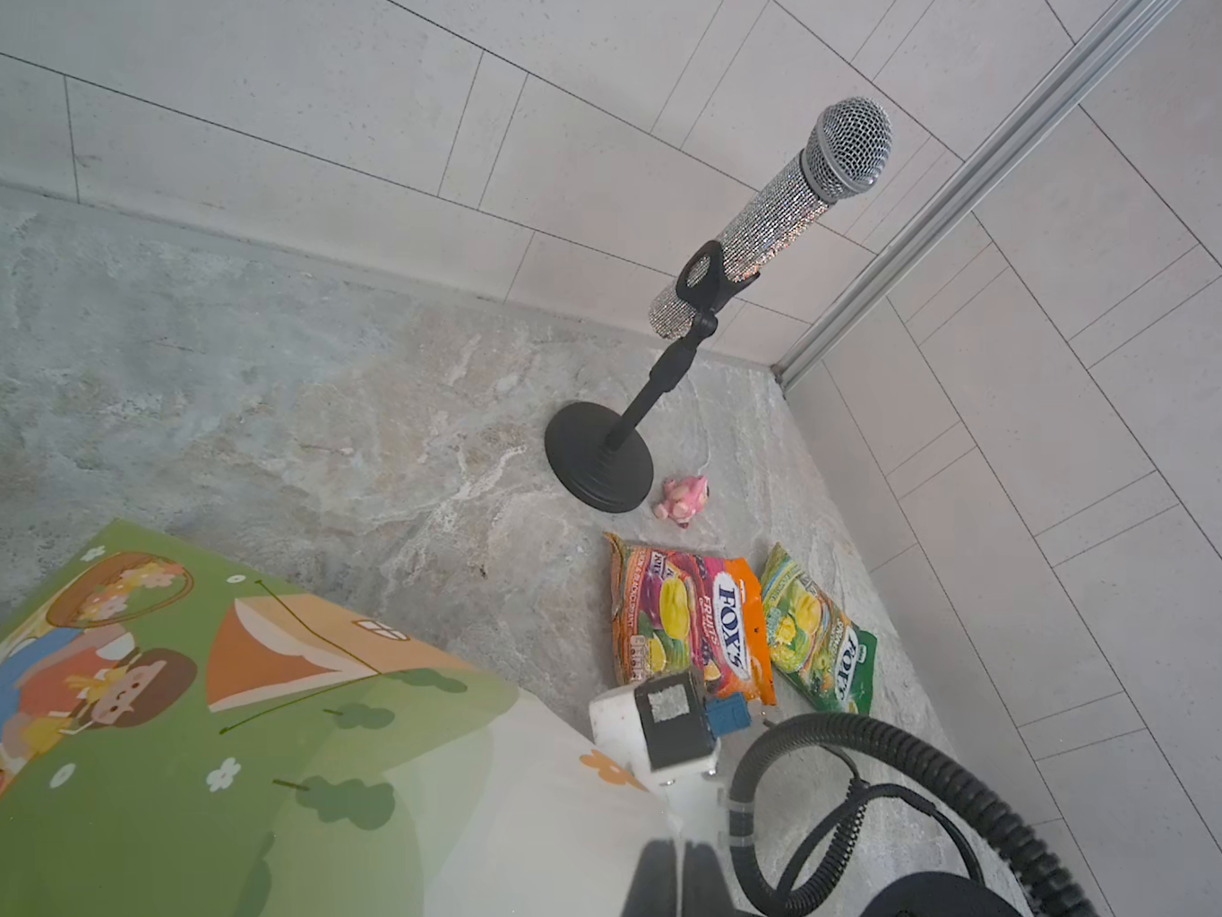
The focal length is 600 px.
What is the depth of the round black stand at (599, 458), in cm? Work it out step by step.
Physical size ~ 11.2 cm
Edges: (554, 417), (644, 498)
Apparent size = sqrt((644 - 554)**2 + (498 - 417)**2) = 121 px
Distance from the camera = focal length * physical size / apparent size = 600 * 11.2 / 121 = 55.5 cm
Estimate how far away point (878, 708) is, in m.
0.654
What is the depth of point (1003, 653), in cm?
72.5
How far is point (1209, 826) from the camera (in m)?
0.585
